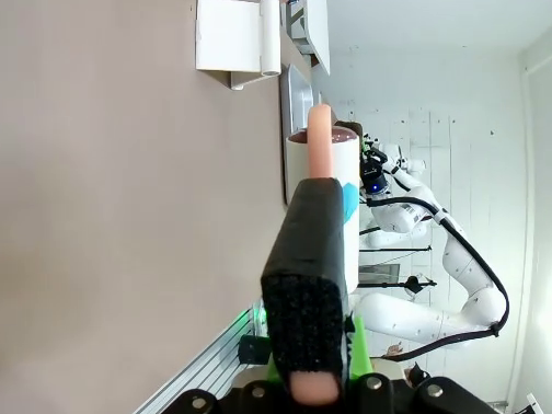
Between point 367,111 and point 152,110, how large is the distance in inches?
146.59

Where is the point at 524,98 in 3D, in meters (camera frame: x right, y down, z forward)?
(2.421, -1.139, 3.294)

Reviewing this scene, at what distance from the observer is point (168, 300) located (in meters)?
0.406

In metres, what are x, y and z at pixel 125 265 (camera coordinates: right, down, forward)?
(-0.136, 0.050, 0.336)

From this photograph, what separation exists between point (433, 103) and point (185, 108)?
3686 mm

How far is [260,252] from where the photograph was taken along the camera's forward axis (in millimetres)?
729

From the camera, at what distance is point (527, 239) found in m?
3.382

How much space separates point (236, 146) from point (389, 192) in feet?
2.458

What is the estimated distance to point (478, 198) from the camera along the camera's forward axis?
3546mm

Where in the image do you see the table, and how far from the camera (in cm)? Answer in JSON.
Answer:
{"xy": [91, 210], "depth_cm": 29.5}

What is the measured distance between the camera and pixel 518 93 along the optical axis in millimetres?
3312

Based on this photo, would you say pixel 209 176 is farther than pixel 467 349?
No

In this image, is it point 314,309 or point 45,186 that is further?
point 45,186

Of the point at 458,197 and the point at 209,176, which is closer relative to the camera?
the point at 209,176

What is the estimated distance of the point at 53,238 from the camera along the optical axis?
9.90 inches

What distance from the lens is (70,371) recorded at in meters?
0.253

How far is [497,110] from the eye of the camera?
3.408m

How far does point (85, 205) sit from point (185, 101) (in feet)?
0.684

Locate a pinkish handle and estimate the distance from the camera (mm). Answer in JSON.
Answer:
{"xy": [320, 145], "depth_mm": 157}
